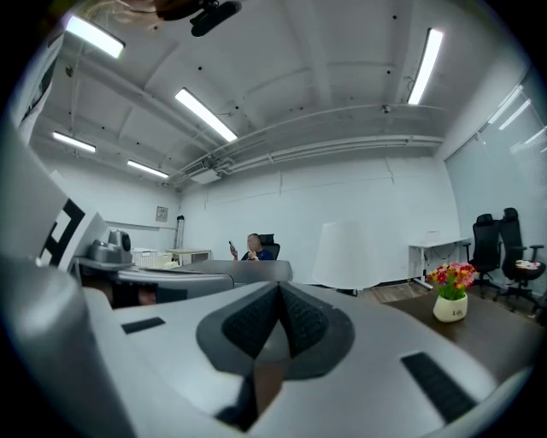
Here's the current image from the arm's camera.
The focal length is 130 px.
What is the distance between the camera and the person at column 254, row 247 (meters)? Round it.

1.7 m from the camera.

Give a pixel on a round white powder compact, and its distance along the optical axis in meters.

I can't find the round white powder compact in this picture.

